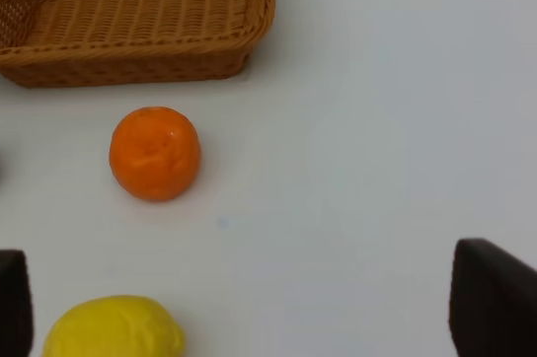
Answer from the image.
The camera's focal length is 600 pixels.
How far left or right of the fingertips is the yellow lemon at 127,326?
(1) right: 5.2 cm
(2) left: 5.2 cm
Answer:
2
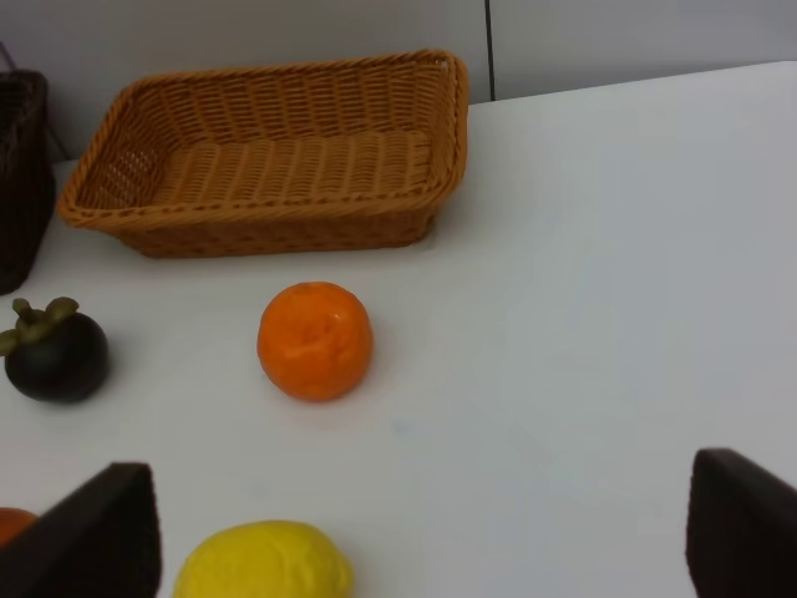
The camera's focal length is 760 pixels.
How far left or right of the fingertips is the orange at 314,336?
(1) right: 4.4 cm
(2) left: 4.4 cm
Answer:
2
